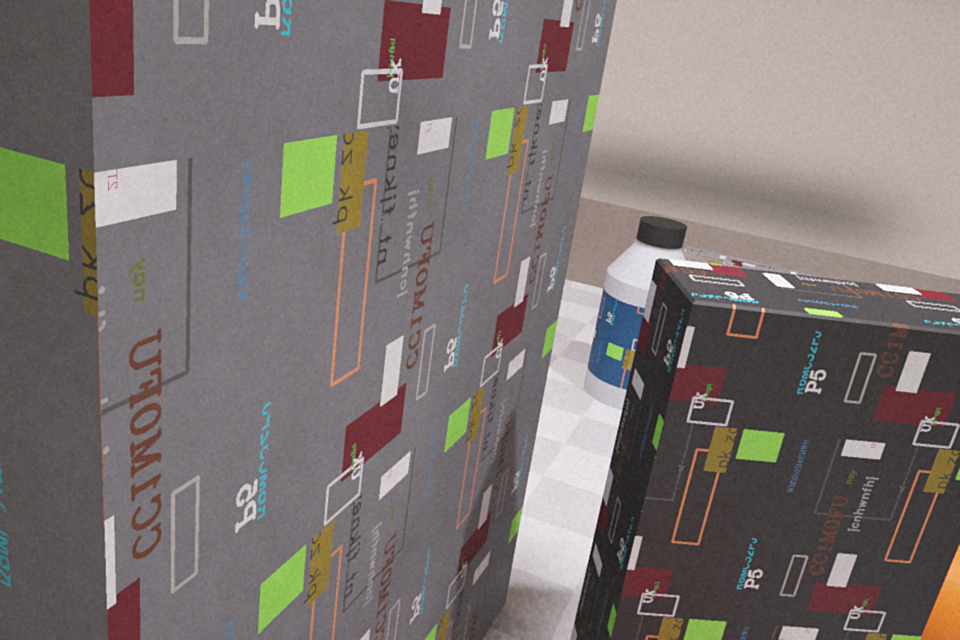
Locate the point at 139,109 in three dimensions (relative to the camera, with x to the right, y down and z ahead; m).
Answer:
(-0.040, -0.024, 0.096)

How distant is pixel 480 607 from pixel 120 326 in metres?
0.24

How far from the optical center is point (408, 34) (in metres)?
0.15

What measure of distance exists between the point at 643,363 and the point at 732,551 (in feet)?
0.19

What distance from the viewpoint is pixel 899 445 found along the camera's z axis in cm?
22.2

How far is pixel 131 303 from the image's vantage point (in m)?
0.10

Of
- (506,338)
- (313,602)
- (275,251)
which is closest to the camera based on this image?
(275,251)

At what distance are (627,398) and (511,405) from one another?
1.74 inches

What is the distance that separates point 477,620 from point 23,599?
0.711 feet

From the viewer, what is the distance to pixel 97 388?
0.10 meters

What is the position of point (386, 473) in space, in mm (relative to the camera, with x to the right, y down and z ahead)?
(-22, 36, 194)

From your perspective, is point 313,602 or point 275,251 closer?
point 275,251

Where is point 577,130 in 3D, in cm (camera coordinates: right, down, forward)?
(3.1, -6.0, 26.4)

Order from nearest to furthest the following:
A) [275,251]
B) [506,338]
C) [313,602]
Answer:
1. [275,251]
2. [313,602]
3. [506,338]

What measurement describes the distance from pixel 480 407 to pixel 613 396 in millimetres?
311

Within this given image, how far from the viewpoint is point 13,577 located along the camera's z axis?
0.12m

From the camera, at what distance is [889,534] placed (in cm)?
23.3

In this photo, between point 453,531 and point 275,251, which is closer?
point 275,251

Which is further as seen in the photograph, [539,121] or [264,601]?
[539,121]

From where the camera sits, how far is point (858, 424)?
0.720 feet

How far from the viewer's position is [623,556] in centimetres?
23.8

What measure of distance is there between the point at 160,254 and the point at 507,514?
230mm

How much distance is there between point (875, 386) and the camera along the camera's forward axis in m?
0.21
